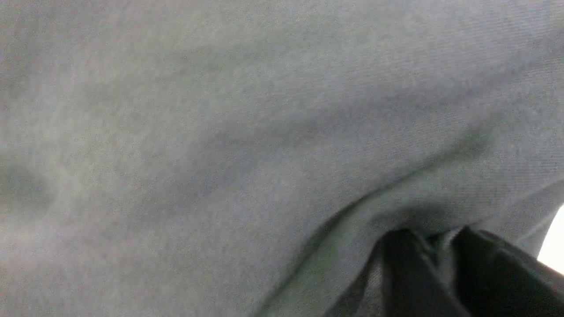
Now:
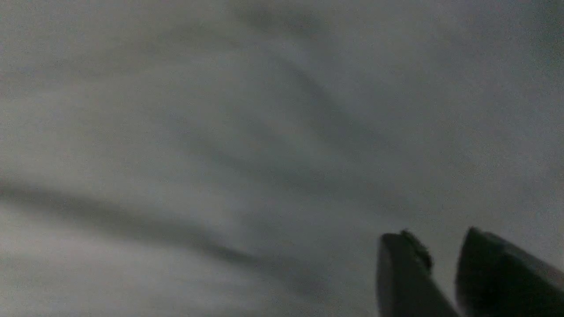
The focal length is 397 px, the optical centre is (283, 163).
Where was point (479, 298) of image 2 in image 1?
on the gripper
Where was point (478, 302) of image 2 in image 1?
on the gripper
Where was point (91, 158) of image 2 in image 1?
out of view
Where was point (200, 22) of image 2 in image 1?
out of view
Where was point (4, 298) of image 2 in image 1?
out of view
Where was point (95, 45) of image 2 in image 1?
out of view
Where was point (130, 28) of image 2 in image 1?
out of view
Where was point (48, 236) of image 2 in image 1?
out of view
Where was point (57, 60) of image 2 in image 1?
out of view
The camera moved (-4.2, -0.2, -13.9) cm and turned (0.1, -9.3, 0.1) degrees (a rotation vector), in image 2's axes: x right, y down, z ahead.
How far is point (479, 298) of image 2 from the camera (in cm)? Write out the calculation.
In image 1: it moves with the camera, so can't triangulate
Estimated depth ≈ 10.4 cm
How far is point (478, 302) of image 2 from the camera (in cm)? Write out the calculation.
In image 1: it moves with the camera, so can't triangulate
Estimated depth ≈ 10.4 cm
